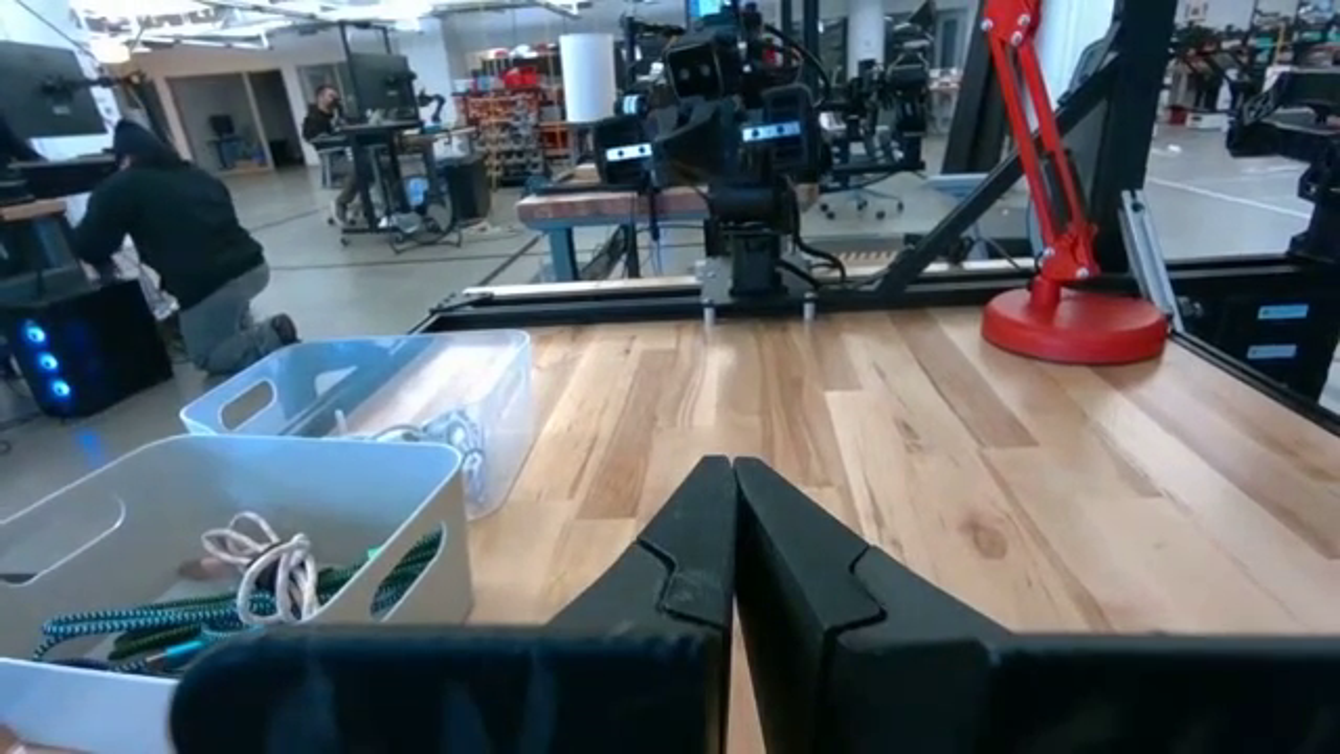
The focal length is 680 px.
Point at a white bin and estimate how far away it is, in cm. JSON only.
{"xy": [365, 388], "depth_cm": 57.3}
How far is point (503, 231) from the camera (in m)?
5.075
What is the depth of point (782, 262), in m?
0.745
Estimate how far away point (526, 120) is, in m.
4.945
